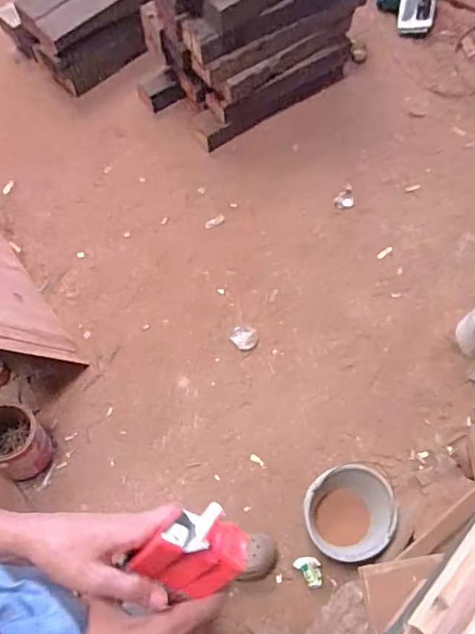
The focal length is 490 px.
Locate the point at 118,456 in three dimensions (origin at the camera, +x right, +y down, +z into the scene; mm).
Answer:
(-379, 456, 1523)

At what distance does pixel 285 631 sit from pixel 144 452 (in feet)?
2.232

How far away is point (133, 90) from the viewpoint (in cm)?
211.4

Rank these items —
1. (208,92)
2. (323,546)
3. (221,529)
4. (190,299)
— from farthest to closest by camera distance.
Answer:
(208,92)
(190,299)
(323,546)
(221,529)

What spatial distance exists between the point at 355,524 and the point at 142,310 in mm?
986

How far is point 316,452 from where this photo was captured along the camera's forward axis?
150.8 cm

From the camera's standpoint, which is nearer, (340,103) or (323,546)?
(323,546)

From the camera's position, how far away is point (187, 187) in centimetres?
197.2

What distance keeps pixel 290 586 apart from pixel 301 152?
156.3 cm

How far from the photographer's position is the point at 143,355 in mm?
1650

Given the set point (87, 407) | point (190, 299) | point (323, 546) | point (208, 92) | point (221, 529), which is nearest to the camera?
point (221, 529)

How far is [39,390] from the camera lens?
1575 mm

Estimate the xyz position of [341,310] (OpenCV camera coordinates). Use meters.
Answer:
(0.368, -0.003, 1.770)

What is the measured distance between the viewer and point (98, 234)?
1.897 meters

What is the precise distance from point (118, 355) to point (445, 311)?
45.02 inches

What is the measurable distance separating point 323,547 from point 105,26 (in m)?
1.967

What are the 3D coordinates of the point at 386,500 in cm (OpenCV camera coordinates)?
(42.6, 52.9, 132.4)

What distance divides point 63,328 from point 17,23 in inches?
48.95

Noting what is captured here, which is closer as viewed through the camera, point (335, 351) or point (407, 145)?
point (335, 351)

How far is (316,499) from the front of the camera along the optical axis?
141.0 cm

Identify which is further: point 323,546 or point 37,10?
point 37,10

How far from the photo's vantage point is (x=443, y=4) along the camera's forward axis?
2434 millimetres

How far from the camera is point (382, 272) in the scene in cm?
183.6
